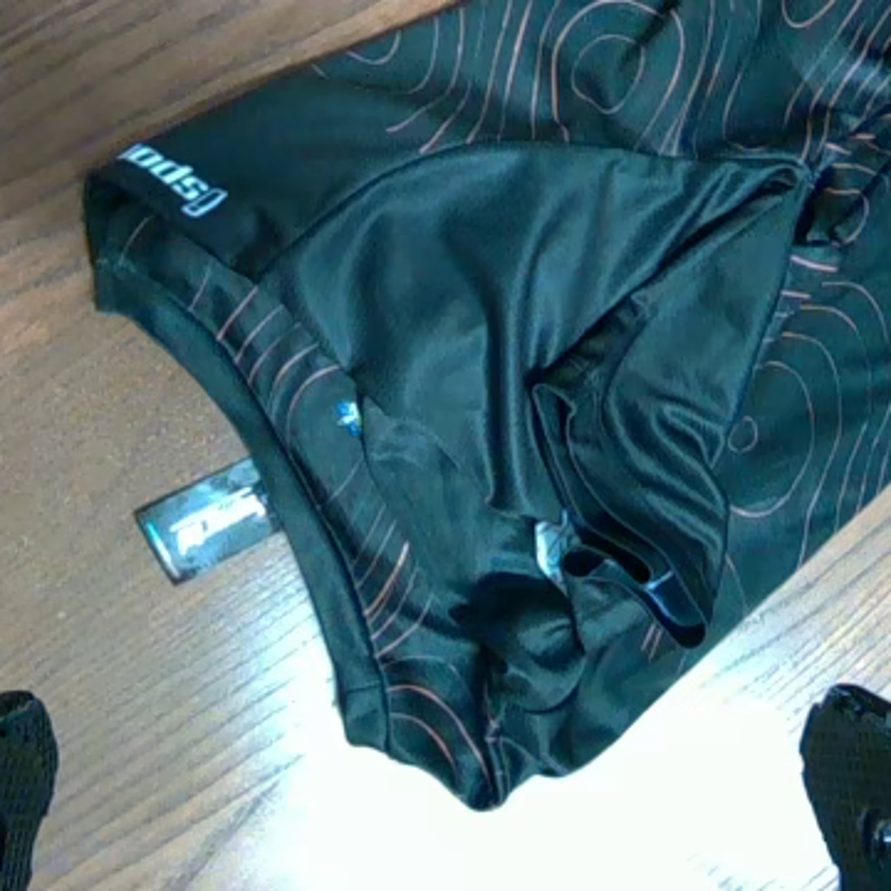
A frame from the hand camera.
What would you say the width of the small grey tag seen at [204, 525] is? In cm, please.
about 3.0 cm
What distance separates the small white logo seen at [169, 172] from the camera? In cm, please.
about 27.5 cm
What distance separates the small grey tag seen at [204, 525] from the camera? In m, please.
about 0.294 m
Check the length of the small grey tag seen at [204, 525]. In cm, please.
about 4.3 cm
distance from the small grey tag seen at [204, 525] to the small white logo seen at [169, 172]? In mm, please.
about 125 mm
